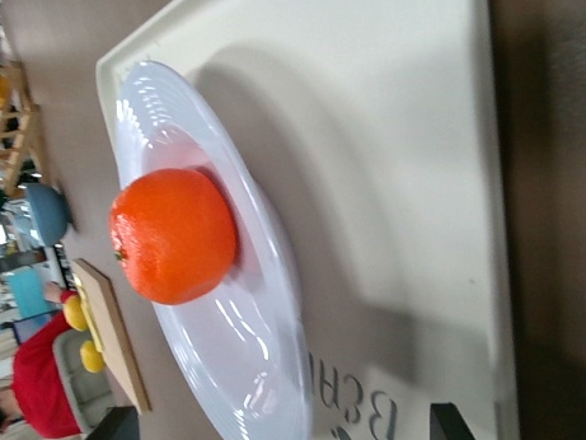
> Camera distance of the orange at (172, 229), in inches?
Its depth is about 9.1 in.
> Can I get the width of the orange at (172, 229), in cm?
It's about 6.1 cm across.
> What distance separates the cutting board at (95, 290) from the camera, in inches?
The depth is 32.7 in.
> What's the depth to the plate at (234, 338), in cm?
29.1 cm.
